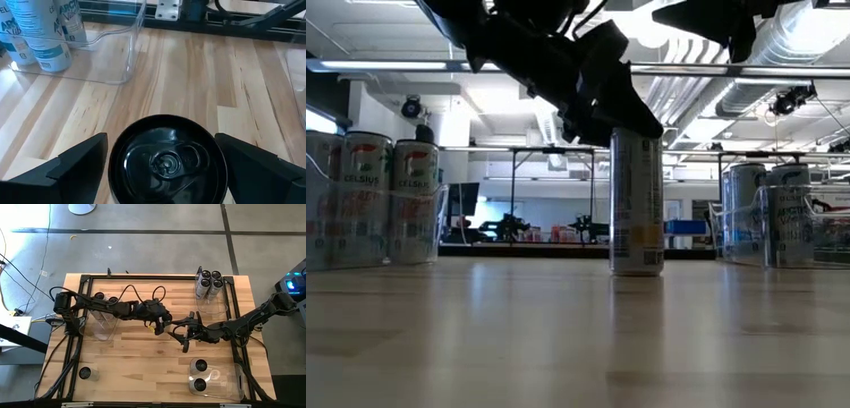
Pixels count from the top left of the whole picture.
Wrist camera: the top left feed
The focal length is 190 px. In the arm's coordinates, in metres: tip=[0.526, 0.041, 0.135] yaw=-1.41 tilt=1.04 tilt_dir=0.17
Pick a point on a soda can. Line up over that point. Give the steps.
Soda can: pixel (168, 163)
Going straight down, the gripper lands at: (164, 142)
Error right in the image ≈ 0.001 m
Error up in the image ≈ -0.018 m
Image right, in the arm's axes = (cos(yaw), sin(yaw)) = (cos(-1.41), sin(-1.41)) = (0.160, -0.987)
Image up, in the arm's axes = (-sin(yaw), cos(yaw)) = (0.987, 0.160)
Move = error right × image right + error up × image up = 0.001 × (0.160, -0.987) + (-0.018) × (0.987, 0.160) = (-0.018, -0.004) m
Target = tip + move = (0.526, 0.041) + (-0.018, -0.004) = (0.508, 0.037) m
Length of the move = √((-0.018)² + (-0.004)²) = 0.018 m
Already lined up (within 0.02 m)? 0.018 < 0.02, so yes
